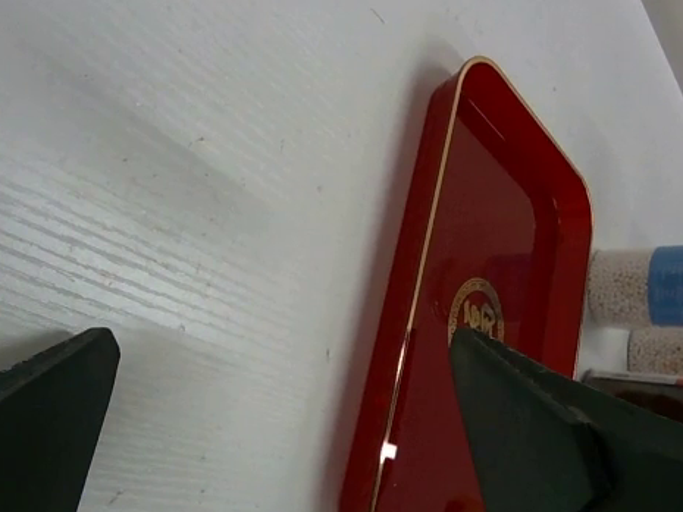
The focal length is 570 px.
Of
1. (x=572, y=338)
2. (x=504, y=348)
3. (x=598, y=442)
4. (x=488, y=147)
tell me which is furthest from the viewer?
(x=572, y=338)

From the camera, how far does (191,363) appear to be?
175mm

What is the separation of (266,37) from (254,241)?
2.92 inches

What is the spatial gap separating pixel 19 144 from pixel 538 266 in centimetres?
29.8

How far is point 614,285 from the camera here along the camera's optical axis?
0.41 meters

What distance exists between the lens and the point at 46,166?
0.479 ft

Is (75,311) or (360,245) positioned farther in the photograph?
(360,245)

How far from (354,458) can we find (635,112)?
1.444ft

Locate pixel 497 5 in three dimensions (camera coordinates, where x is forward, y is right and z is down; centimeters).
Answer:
(34.0, 8.9, -14.4)

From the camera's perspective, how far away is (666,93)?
0.60 meters

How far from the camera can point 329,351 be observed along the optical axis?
0.22 metres

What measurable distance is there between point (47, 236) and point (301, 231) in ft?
0.30

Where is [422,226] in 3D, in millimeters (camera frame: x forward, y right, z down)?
(241, 33, -12)

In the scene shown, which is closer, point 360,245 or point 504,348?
point 504,348

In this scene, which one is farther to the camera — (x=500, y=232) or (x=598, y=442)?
(x=500, y=232)

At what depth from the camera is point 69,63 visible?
152 millimetres

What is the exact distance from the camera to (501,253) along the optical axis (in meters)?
0.33

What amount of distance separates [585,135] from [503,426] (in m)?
0.37

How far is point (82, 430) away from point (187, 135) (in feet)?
0.32

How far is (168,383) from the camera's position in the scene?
169 mm

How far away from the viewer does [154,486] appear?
16.3cm

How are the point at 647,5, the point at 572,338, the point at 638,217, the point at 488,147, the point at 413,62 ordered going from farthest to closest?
the point at 647,5, the point at 638,217, the point at 572,338, the point at 488,147, the point at 413,62

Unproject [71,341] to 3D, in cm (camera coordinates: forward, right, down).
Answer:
(12.8, -6.3, 2.0)
